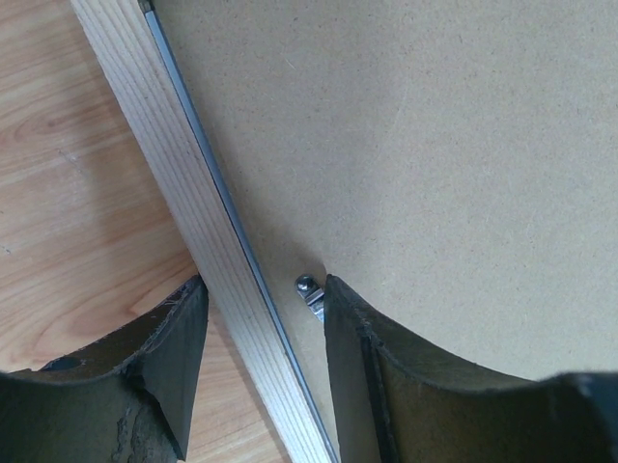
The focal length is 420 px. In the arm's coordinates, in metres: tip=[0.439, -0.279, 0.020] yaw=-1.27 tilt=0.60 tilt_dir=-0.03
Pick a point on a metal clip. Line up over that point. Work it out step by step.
Metal clip: pixel (307, 286)
Where the gripper would land: (262, 281)
Error right in the image ≈ 0.017 m
Error up in the image ≈ -0.004 m
Image right, in the arm's axes = (cos(yaw), sin(yaw)) = (cos(-1.27), sin(-1.27)) = (0.296, -0.955)
Image up, in the arm's axes = (-sin(yaw), cos(yaw)) = (0.955, 0.296)
Move = error right × image right + error up × image up = 0.017 × (0.296, -0.955) + (-0.004) × (0.955, 0.296) = (0.001, -0.017) m
Target = tip + move = (0.439, -0.279) + (0.001, -0.017) = (0.440, -0.296) m
Length of the move = √(0.001² + (-0.017)²) = 0.017 m
Lined up before the move (within 0.02 m)? 0.017 < 0.02, so yes
